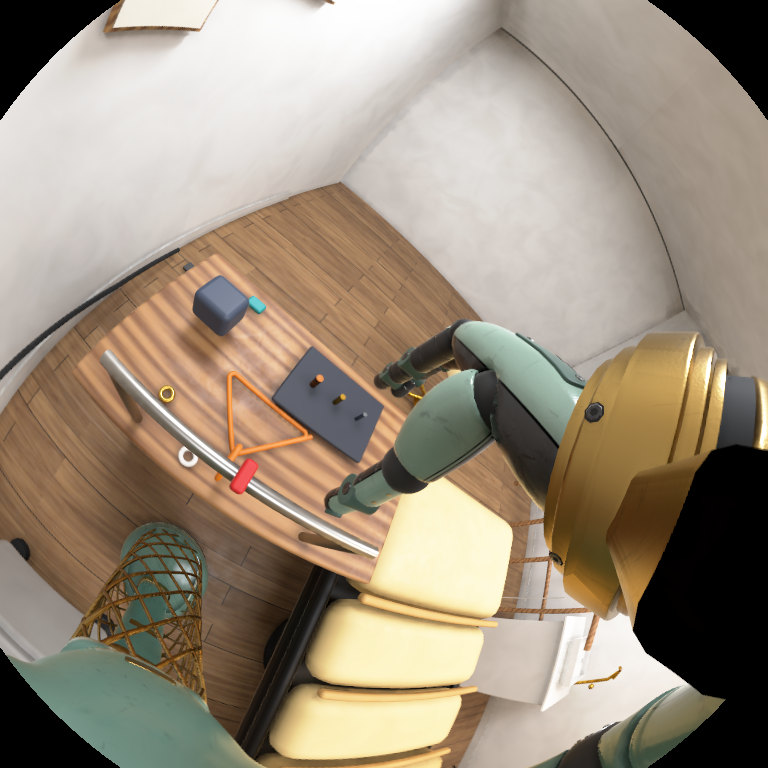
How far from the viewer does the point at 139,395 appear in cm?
27.1

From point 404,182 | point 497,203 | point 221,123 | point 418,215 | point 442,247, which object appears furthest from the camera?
point 442,247

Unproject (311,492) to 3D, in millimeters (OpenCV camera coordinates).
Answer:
(-184, 276, 661)

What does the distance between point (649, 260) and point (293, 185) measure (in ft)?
14.118

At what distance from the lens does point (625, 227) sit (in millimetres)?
2123

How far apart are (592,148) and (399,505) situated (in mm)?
3854

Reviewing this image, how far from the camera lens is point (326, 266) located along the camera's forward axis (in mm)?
2194

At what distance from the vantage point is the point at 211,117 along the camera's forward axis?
2.303ft

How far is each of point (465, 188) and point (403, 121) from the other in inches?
44.19

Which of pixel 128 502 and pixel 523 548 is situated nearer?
pixel 128 502

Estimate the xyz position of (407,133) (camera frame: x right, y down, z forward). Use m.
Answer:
(0.274, -2.922, 2.346)

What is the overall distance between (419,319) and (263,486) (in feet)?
8.503

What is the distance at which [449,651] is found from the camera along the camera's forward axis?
0.763 meters

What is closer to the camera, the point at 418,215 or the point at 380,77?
the point at 380,77

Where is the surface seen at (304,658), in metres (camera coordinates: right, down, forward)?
(-0.266, 0.919, 0.590)

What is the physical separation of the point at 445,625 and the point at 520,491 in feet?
7.852

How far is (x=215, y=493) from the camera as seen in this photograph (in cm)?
51.1

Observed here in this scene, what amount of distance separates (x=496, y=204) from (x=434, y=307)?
1.525m

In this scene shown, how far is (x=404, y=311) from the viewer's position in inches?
104.06

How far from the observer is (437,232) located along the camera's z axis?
318.8 cm

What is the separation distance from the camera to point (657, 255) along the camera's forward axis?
209.7 centimetres

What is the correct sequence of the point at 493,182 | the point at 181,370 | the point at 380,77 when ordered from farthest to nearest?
the point at 493,182
the point at 380,77
the point at 181,370

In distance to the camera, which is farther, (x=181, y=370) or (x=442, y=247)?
(x=442, y=247)
